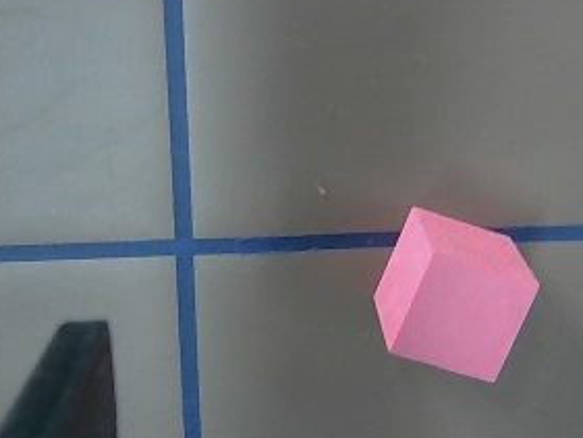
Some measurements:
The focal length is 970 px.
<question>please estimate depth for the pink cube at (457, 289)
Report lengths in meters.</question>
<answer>0.477 m</answer>
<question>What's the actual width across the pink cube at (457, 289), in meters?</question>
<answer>0.080 m</answer>
